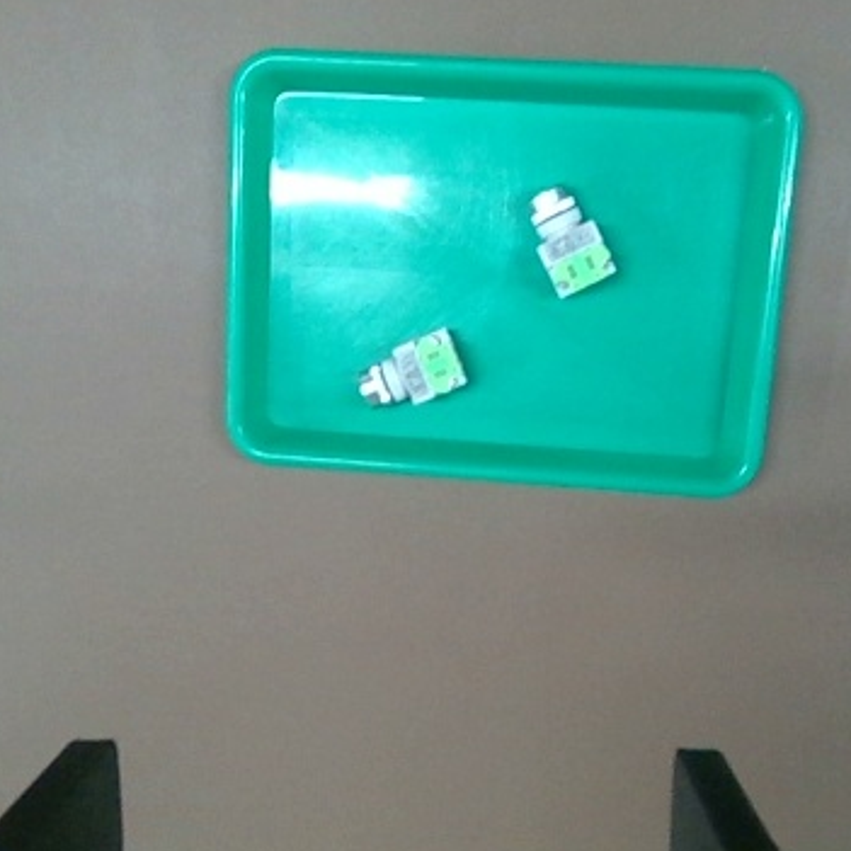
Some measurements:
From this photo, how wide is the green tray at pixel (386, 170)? 337 mm
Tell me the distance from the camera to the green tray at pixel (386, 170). 587 mm
